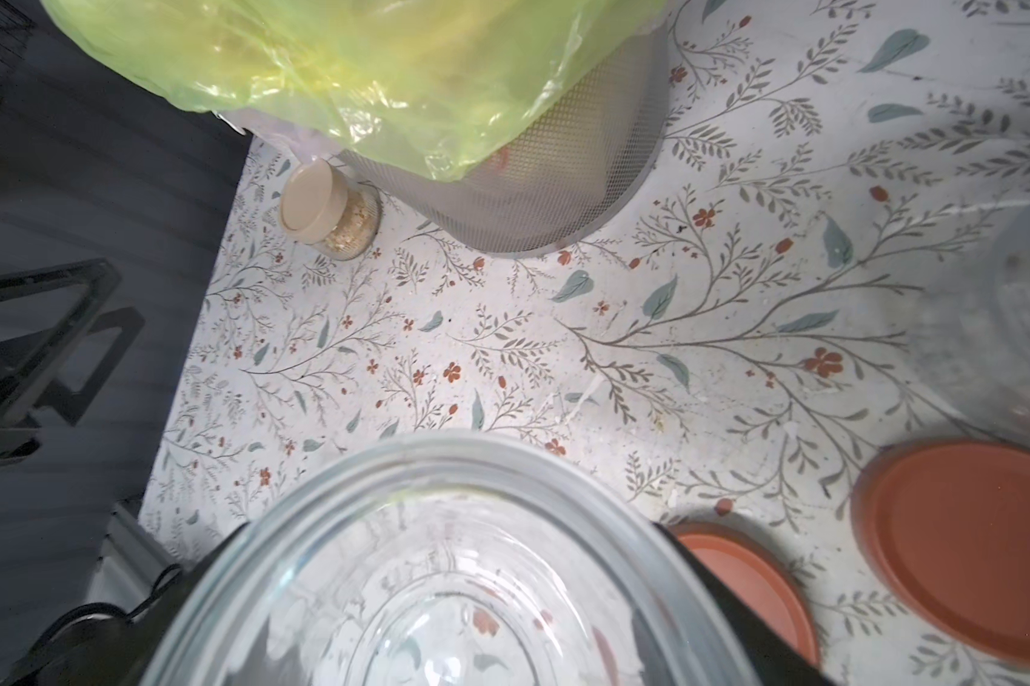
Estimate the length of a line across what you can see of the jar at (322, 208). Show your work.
Physical span ≈ 10.0 cm
Endpoints: (287, 184), (370, 242)
Span in the image = sqrt((370 - 287)^2 + (242 - 184)^2) = 101 px
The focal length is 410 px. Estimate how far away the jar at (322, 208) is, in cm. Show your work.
Depth = focal length * physical span / span in the image = 410 * 10.0 / 101 = 40.6 cm
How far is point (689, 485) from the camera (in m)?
0.249
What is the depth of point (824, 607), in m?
0.208
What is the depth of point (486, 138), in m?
0.146
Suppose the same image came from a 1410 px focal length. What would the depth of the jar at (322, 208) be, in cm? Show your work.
Depth = focal length * physical span / span in the image = 1410 * 10.0 / 101 = 139.6 cm
